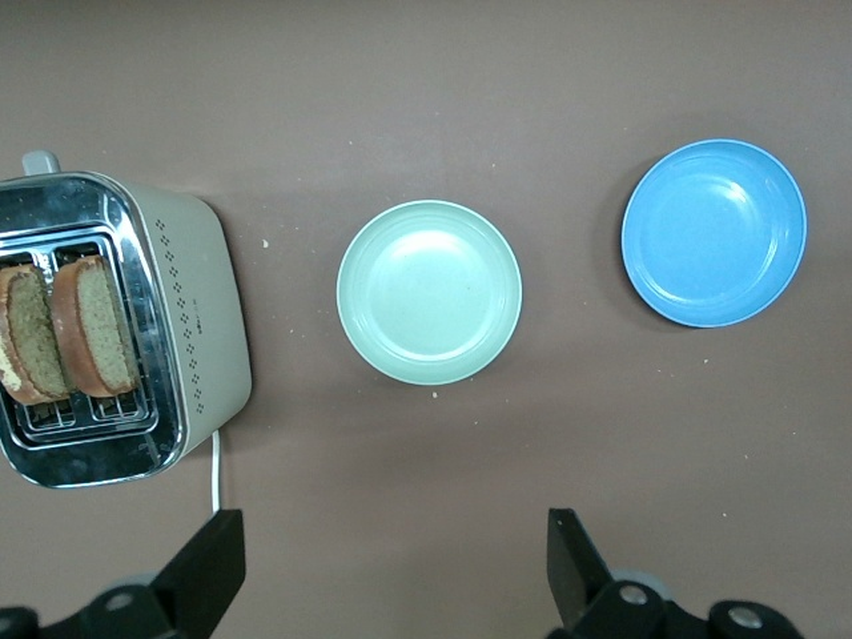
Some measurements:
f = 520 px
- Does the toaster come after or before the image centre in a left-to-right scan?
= before
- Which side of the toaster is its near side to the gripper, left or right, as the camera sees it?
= right
